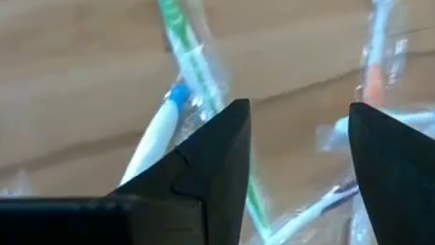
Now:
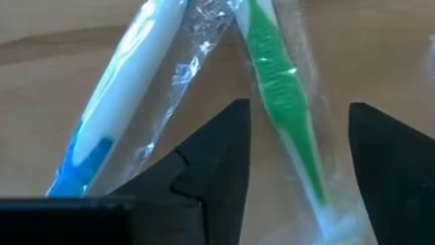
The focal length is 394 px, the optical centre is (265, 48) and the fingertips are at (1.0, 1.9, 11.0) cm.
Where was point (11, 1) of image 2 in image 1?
[64, 122]
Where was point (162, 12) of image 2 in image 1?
[164, 123]
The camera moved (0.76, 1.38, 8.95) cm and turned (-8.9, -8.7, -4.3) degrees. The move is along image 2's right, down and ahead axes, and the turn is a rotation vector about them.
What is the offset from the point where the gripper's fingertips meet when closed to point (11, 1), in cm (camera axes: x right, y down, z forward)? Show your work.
Same point in image 1: (64, 122)
Lens distortion: small
With the camera's turn undone = (64, 122) rotated by (8.9, 8.7, 4.3) degrees = (134, 45)
Shift in x = 134 - 11 = 123 px
Pixels from centre = 134 - 265 = -131 px
Depth = (focal length * move right - pixels from centre * move ahead) / shift = (394 * 0.76 - (-131) * 8.95) / 123 = (299.44 - (-1172.45)) / 123 = 1471.89 / 123 = 12.0 cm
Right of the camera = (x - centre x) * depth / focal length = (11 - 265) * 12.0 / 394 = -7.7 cm
Down from the camera = (y - centre y) * depth / focal length = (1 - 48) * 12.0 / 394 = -1.4 cm
From the fingertips = (right, down, depth) - fingertips = (-7.7, -1.4, 12.0) - (1.0, 1.9, 11.0) = (-8.7, -3.3, 1.0) cm
Between the fingers? no
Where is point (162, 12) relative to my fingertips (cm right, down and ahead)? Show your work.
Same point in image 1: (164, 123)
Lens distortion: small
With the camera's turn undone = (164, 123) rotated by (8.9, 8.7, 4.3) degrees = (224, 54)
Shift in x = 224 - 162 = 62 px
Pixels from centre = 224 - 265 = -41 px
Depth = (focal length * move right - pixels from centre * move ahead) / shift = (394 * 0.76 - (-41) * 8.95) / 62 = (299.44 - (-366.95)) / 62 = 666.39 / 62 = 10.7 cm
Right of the camera = (x - centre x) * depth / focal length = (162 - 265) * 10.7 / 394 = -2.8 cm
Down from the camera = (y - centre y) * depth / focal length = (12 - 48) * 10.7 / 394 = -1.0 cm
From the fingertips = (right, down, depth) - fingertips = (-2.8, -1.0, 10.7) - (1.0, 1.9, 11.0) = (-3.8, -2.9, -0.3) cm
Between the fingers? no
